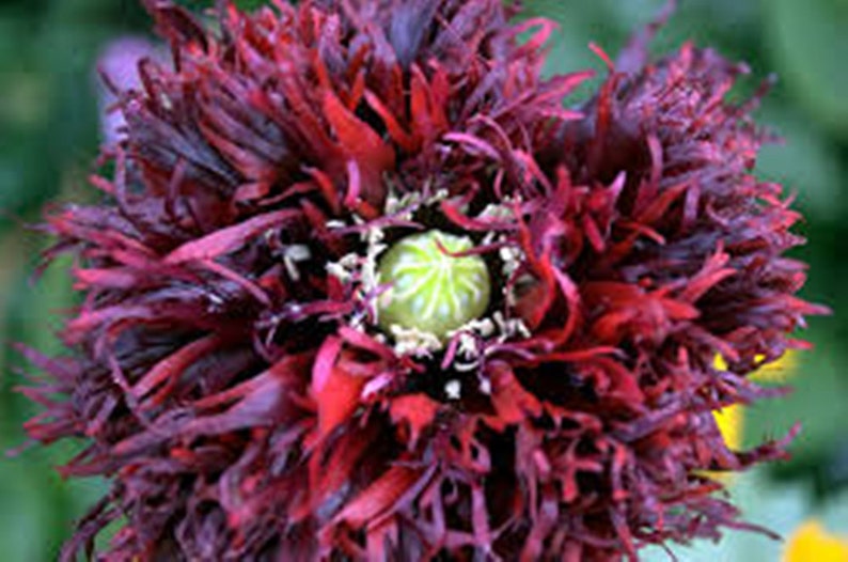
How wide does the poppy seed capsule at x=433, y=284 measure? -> Close to 1.5 centimeters.
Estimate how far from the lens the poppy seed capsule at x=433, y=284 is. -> Close to 24.3 centimeters.
